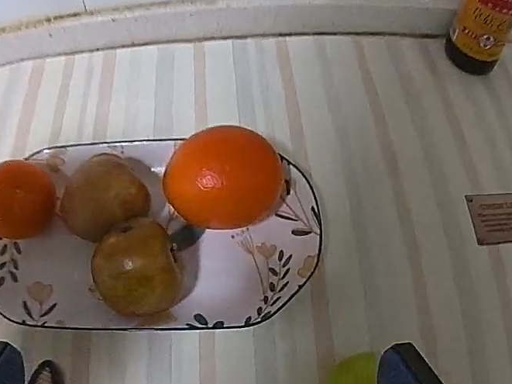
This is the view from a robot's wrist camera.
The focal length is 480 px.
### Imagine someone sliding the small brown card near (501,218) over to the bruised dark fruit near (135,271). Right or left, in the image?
Left.

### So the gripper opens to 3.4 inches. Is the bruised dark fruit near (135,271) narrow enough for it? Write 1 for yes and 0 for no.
1

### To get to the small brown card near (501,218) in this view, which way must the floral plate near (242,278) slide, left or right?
Right.

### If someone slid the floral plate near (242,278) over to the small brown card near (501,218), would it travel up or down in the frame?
Up.

